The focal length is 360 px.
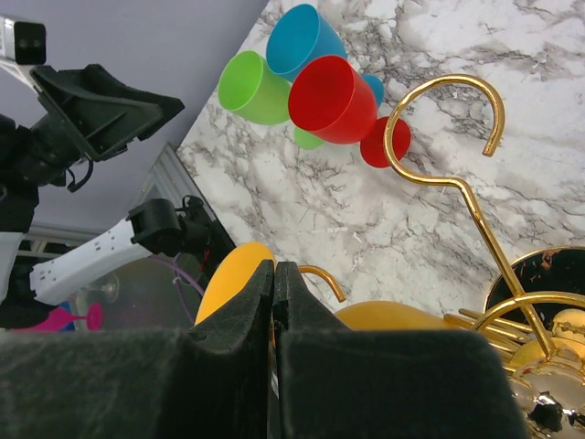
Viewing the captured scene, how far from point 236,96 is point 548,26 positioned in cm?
38.4

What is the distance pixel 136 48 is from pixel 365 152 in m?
0.49

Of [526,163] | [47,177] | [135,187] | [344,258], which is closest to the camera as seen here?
[526,163]

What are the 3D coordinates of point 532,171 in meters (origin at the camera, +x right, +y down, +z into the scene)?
(0.260, -0.054, 0.389)

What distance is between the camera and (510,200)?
0.40 meters

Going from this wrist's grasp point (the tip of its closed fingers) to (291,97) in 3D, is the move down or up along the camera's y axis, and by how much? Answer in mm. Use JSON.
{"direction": "up", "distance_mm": 156}

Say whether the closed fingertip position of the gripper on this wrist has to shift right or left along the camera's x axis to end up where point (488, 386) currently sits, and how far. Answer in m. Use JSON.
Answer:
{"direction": "right", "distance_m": 0.024}

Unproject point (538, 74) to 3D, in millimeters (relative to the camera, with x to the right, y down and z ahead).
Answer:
(275, -165, 400)

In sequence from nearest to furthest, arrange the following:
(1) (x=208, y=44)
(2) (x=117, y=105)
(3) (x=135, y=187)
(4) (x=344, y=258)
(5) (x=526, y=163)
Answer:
(2) (x=117, y=105) → (5) (x=526, y=163) → (4) (x=344, y=258) → (1) (x=208, y=44) → (3) (x=135, y=187)

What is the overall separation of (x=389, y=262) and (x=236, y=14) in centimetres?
60.4

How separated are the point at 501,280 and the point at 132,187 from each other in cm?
81.5

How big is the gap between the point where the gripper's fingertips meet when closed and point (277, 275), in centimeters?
2.8

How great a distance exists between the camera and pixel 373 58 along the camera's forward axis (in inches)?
21.25

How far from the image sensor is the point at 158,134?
83.2 centimetres

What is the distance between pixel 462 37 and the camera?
1.511 feet

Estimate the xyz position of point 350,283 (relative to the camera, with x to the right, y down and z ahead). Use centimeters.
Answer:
(7.8, 8.6, 50.2)

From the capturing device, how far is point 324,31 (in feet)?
1.31

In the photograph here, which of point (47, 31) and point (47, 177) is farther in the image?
point (47, 31)

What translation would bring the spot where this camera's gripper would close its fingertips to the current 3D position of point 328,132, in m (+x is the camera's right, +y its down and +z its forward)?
(0.043, -0.111, 0.224)

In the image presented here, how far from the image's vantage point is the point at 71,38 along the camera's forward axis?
619 millimetres

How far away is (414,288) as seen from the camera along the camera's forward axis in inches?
17.55

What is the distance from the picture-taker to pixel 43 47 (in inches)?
14.85

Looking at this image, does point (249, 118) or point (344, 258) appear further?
point (344, 258)

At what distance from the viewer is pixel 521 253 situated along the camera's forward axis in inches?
15.03

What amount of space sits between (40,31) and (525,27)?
537mm

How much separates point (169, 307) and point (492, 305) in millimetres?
601

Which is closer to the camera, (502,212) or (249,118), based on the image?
(502,212)
